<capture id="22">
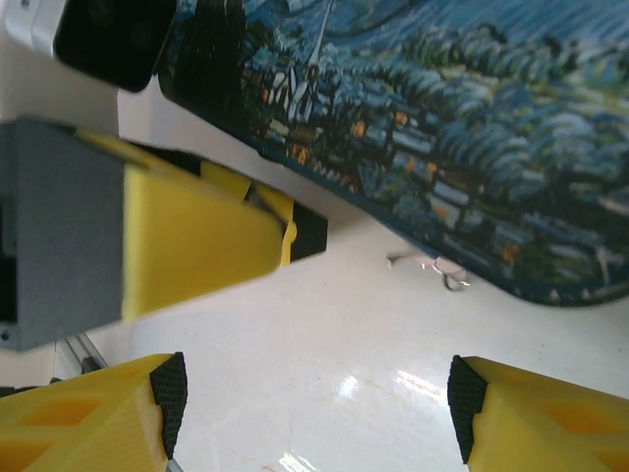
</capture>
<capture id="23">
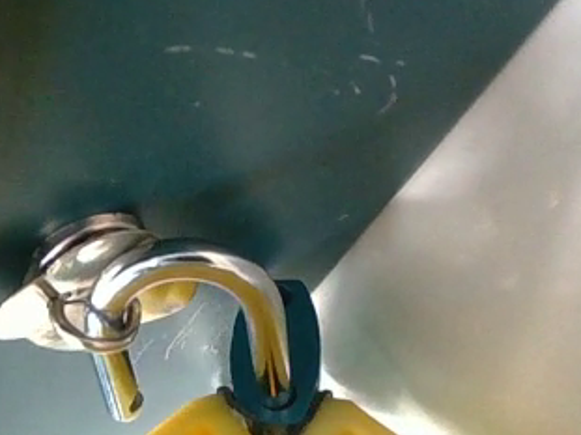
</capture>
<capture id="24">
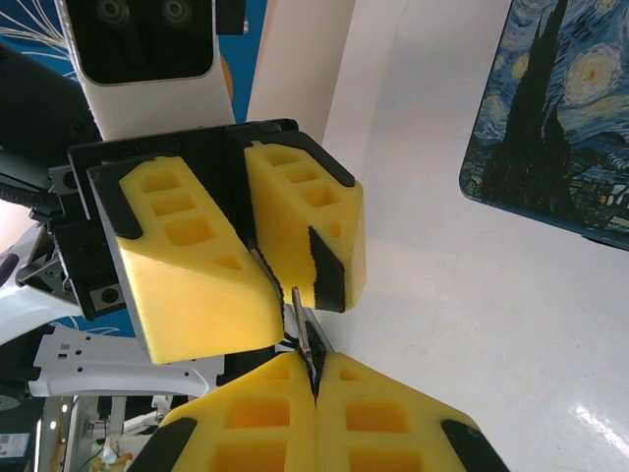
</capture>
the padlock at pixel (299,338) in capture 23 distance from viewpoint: 9cm
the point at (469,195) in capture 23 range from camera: 9cm
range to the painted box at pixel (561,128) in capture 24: 16cm
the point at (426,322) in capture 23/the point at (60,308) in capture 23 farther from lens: the point at (426,322) in capture 23
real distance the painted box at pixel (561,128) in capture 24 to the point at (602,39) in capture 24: 3cm
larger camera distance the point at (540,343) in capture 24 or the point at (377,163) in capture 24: the point at (377,163) in capture 24
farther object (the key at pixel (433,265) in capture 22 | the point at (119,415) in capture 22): the key at pixel (433,265) in capture 22
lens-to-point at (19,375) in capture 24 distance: 37cm
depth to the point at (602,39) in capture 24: 15cm
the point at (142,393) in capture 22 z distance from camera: 7cm
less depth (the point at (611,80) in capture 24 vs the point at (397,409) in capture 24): the point at (397,409) in capture 24
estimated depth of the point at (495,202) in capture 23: 9cm
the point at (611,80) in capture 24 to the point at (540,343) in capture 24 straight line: 16cm
